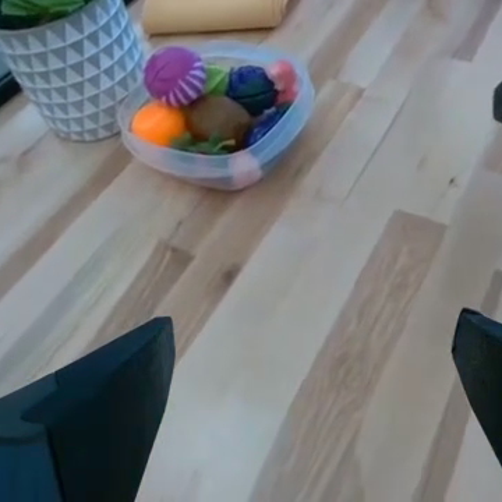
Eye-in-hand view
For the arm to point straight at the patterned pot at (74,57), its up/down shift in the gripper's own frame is 0.086 meters up.
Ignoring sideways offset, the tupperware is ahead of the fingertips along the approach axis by 0.293 meters.
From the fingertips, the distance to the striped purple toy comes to 0.354 meters.
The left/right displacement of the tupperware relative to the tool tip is 0.043 meters to the left.
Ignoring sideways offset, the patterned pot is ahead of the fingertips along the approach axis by 0.358 meters.
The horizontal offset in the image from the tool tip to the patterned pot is 0.193 meters to the left.
